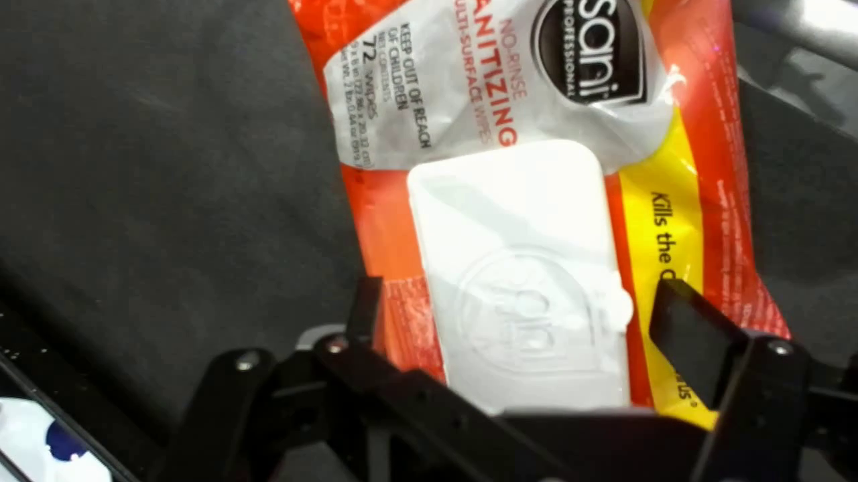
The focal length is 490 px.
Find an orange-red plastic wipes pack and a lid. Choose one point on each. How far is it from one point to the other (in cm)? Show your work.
Orange-red plastic wipes pack: at (457, 77), depth ~ 16.4 cm
Lid: at (531, 302), depth ~ 17.0 cm
Gap across the image ~ 8.0 cm
Depth gap = 17.0 - 16.4 = 0.6 cm
Straight-line distance = sqrt(gap across the image**2 + depth gap**2) = sqrt(8.0**2 + 0.6**2) = 8.0 cm
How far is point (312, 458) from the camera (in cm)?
28.6
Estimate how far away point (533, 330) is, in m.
0.172
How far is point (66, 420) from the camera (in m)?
0.273
